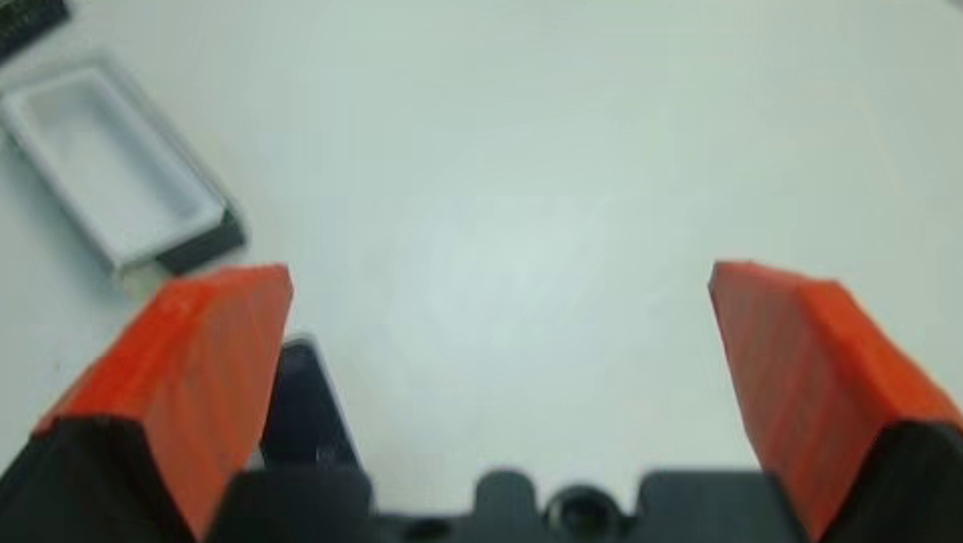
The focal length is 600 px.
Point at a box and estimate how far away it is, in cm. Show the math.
Location: (117, 179)
Endpoints: (65, 210), (171, 129)
Apparent span = √((171 - 65)² + (210 - 129)²) = 133 px
True span ≈ 4.9 cm
Distance from the camera = focal length · true span / apparent span = 600 · 4.9 / 133 = 22.1 cm
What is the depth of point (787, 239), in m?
0.286
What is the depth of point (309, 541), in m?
0.055
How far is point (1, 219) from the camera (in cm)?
22.4
